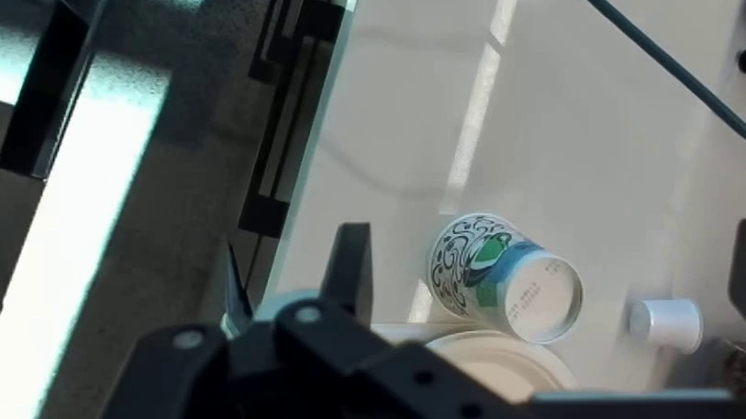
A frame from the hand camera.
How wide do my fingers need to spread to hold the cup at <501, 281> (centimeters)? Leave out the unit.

6.8

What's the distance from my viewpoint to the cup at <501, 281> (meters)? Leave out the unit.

0.440

